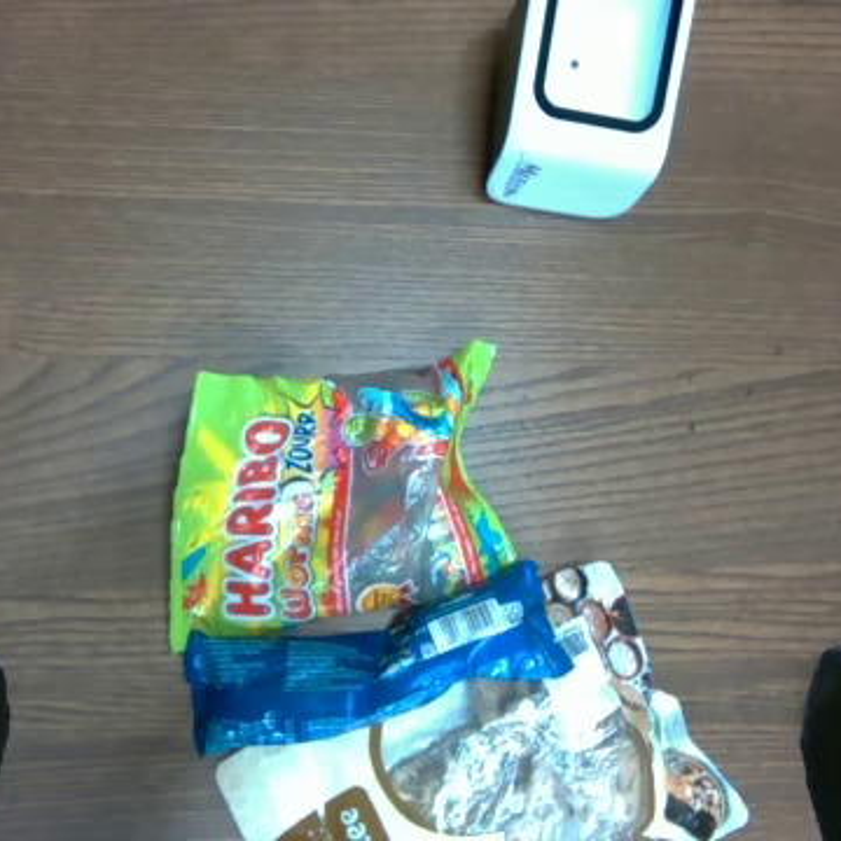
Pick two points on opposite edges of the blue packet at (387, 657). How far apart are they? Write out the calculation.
Physical size ≈ 17.8 cm
Endpoints: (191, 700), (548, 623)
Size in the image = sqrt((548 - 191)^2 + (700 - 623)^2) = 365 px
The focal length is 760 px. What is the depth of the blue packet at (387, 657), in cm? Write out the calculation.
Distance = focal length * physical size / size in the image = 760 * 17.8 / 365 = 37.1 cm
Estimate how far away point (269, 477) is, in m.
0.38
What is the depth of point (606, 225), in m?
0.46
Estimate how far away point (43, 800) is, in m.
0.36
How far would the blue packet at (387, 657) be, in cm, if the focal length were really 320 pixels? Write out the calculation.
Distance = focal length * physical size / size in the image = 320 * 17.8 / 365 = 15.6 cm
